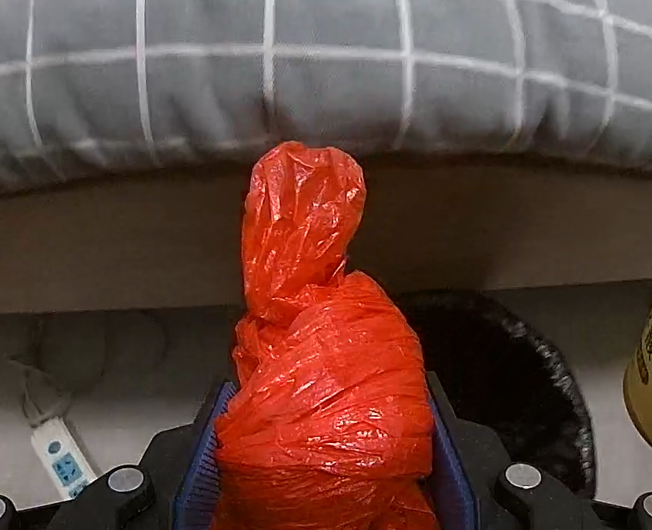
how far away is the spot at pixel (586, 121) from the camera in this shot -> 17.6 cm, roughly.
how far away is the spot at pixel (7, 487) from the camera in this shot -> 48.0 cm, roughly.
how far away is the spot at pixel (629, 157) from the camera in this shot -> 19.5 cm, roughly.
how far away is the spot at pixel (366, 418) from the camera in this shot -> 8.9 cm, roughly.
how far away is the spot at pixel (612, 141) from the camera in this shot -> 18.4 cm, roughly.
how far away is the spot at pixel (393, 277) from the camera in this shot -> 35.9 cm, roughly.
